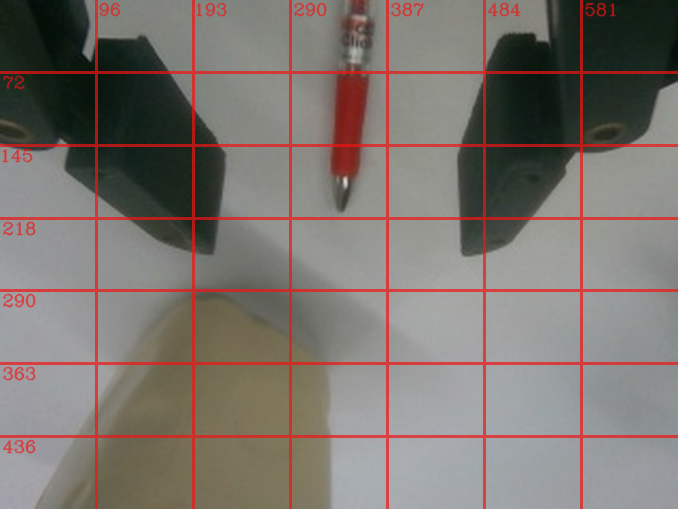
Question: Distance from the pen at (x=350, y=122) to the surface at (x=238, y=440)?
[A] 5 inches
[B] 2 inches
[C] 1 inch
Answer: [A]

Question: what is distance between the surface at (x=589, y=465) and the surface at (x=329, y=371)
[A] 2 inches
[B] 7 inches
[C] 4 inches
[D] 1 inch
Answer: [B]

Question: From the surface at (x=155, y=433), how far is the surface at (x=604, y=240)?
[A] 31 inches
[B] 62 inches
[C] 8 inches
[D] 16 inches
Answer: [C]

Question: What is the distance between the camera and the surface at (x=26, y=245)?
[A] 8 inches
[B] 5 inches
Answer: [A]

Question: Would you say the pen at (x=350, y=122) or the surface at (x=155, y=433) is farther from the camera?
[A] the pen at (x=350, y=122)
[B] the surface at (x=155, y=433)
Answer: [A]

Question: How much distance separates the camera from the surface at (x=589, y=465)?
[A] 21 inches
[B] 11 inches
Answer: [B]

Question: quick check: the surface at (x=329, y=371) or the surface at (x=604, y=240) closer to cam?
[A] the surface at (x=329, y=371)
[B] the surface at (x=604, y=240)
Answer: [B]

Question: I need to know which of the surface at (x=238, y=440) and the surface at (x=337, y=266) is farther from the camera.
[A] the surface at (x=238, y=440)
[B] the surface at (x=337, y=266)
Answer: [B]

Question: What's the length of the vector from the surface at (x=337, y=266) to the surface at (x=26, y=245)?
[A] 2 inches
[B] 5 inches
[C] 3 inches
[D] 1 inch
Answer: [B]

